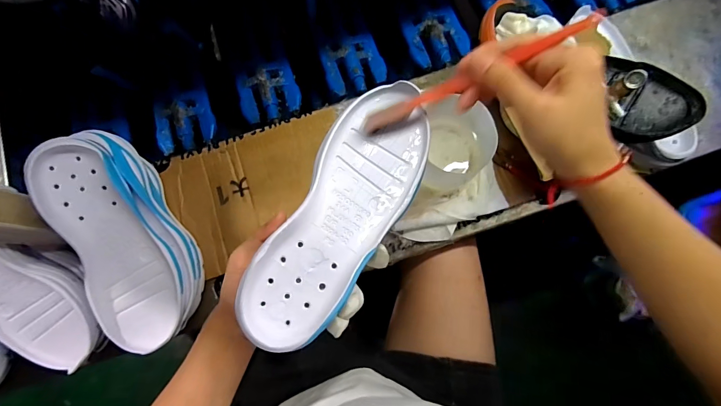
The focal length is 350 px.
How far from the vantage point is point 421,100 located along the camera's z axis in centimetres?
29.2

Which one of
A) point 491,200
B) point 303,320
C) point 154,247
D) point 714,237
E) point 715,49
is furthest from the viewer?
point 714,237

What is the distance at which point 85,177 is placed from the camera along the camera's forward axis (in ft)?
1.161

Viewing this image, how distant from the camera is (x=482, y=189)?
1.499 ft

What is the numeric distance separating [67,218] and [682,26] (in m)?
0.838

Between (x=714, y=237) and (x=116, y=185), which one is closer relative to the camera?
(x=116, y=185)

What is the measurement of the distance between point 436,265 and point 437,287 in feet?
0.104

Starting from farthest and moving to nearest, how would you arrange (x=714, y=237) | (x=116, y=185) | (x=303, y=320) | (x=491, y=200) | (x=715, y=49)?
(x=714, y=237) → (x=715, y=49) → (x=491, y=200) → (x=116, y=185) → (x=303, y=320)

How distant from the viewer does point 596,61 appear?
0.747ft

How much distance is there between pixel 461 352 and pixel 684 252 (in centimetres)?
31.0

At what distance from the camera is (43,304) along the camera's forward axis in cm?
37.6

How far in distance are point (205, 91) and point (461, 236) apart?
455 millimetres

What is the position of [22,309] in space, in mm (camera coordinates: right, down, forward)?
(-378, 118, 376)

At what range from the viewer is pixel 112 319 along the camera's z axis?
367 mm

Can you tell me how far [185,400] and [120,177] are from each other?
9.03 inches

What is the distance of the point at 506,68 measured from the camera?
0.247 meters

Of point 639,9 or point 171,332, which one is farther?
point 639,9

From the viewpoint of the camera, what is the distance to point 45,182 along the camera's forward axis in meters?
0.332

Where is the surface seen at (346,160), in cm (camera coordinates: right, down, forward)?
(-1.2, -3.8, 30.7)

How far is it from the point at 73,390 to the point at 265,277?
1310 mm

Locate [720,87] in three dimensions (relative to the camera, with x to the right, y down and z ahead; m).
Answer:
(0.507, -0.163, 0.509)

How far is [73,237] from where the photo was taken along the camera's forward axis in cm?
34.4

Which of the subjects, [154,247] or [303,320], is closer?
[303,320]
